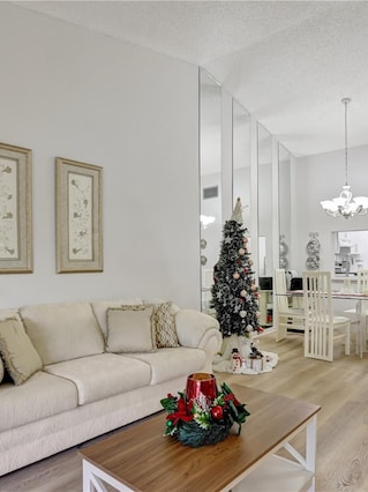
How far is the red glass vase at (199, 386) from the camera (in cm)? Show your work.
Opposite edges: (185, 388), (217, 388)
Real span ≈ 15.4 cm
Apparent span = 217 - 185 = 32 px
Focal length ≈ 350 px
Depth = focal length * real span / apparent span = 350 * 15.4 / 32 = 168.4 cm
